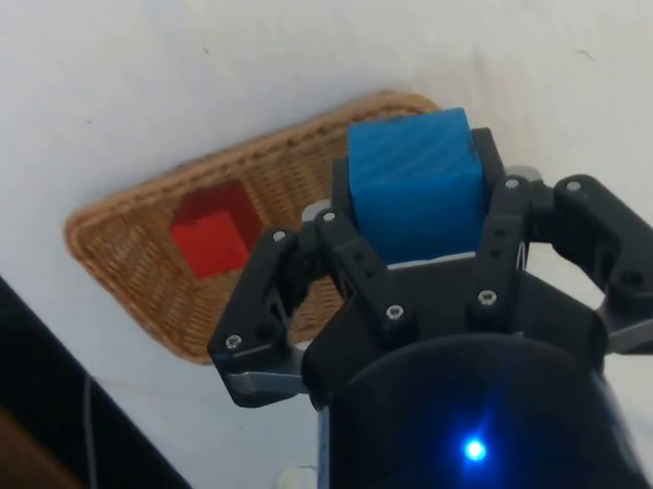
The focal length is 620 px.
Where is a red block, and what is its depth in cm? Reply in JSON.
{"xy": [216, 226], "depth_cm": 44.7}
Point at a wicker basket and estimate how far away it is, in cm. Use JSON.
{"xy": [118, 236], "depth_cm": 50.2}
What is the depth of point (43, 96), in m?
0.47
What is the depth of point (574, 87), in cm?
43.4
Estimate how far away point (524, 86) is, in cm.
43.5
